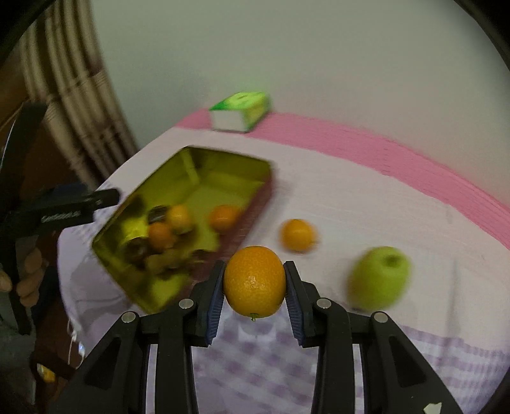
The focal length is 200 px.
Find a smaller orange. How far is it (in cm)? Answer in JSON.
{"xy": [298, 235], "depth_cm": 20.5}
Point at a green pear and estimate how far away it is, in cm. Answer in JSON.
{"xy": [379, 277], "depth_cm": 13.5}
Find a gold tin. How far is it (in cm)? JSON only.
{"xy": [204, 166], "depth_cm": 33.1}
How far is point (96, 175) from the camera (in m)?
0.83
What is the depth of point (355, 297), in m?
0.15
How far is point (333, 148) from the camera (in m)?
0.34
